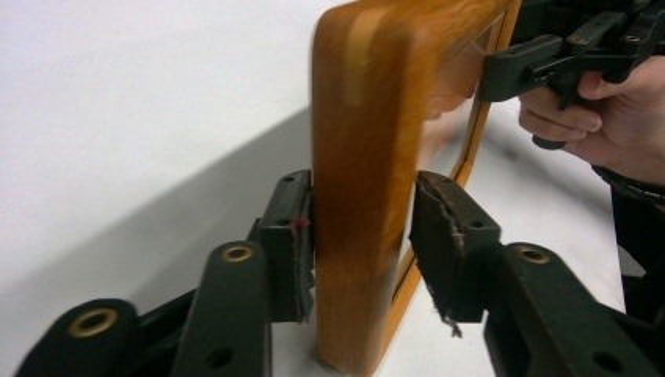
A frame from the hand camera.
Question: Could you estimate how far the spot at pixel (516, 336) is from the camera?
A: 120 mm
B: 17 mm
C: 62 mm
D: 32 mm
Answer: C

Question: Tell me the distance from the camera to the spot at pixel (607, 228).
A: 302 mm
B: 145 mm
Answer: A

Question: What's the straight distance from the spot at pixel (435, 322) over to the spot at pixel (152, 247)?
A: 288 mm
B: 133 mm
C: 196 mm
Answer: B

